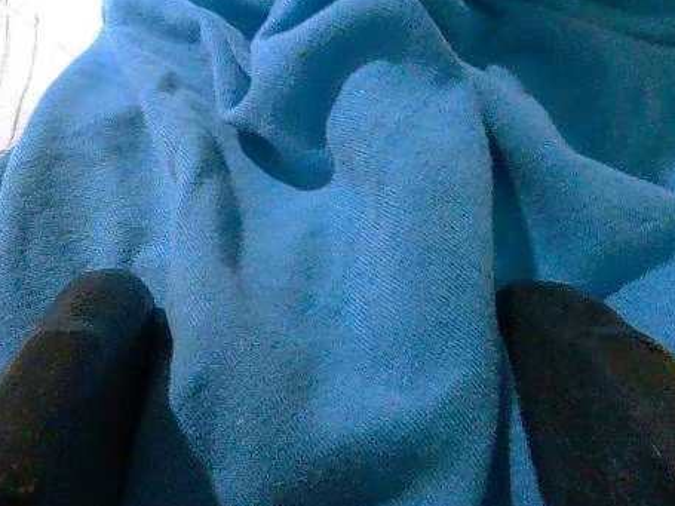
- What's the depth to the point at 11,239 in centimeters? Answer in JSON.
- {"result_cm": 9.9}
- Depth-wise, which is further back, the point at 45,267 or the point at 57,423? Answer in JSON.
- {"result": "point at 45,267"}
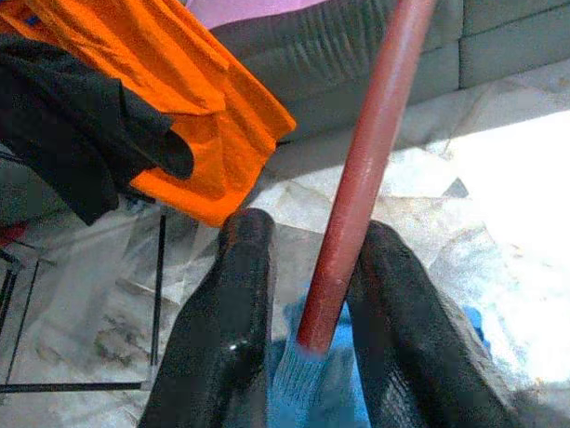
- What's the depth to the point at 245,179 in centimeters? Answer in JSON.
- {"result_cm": 90.2}
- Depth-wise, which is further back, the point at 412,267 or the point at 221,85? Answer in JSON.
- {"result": "point at 221,85"}
